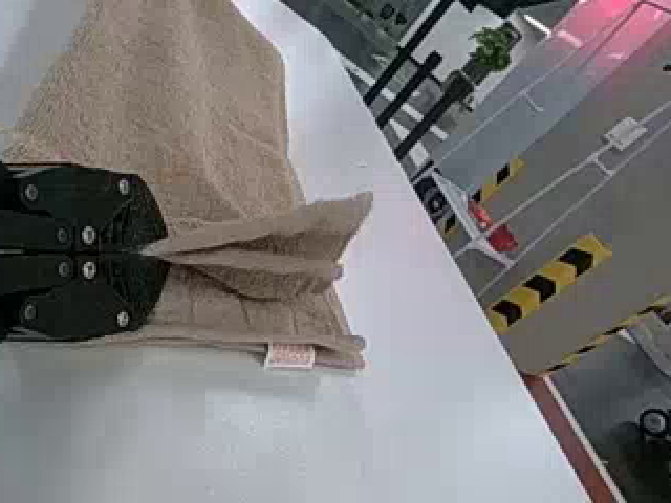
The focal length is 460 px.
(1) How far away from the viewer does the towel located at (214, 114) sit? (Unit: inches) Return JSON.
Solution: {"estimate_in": 13.6}
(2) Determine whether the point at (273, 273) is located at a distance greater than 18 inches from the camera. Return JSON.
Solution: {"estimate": false}
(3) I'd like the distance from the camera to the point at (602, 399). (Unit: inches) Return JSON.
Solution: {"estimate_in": 130.0}
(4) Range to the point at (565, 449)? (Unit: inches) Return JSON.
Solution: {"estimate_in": 91.3}
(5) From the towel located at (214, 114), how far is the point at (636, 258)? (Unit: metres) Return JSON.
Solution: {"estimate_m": 2.239}
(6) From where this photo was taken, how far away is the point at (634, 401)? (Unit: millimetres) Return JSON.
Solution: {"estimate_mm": 3823}
